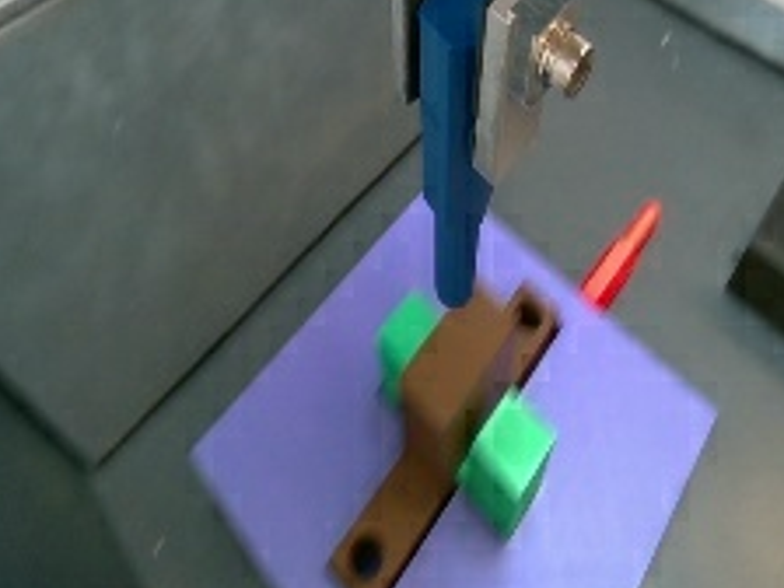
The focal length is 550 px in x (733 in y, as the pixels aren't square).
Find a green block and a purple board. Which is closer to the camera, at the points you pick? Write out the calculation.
Green block: at (505, 467), depth ≈ 27.0 cm
Purple board: at (292, 463), depth ≈ 32.7 cm
Compare the depths: 27.0 < 32.7
Answer: green block
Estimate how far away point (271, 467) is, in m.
0.33
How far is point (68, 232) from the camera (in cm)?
37.1
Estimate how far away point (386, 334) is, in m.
0.31
